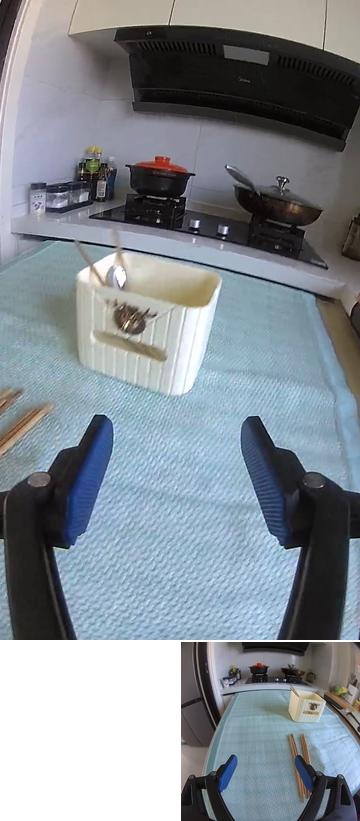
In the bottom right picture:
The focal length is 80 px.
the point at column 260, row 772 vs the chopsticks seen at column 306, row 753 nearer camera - the point at column 260, row 772
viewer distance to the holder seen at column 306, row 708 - 34.2 centimetres
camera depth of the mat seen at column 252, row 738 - 31.5 centimetres
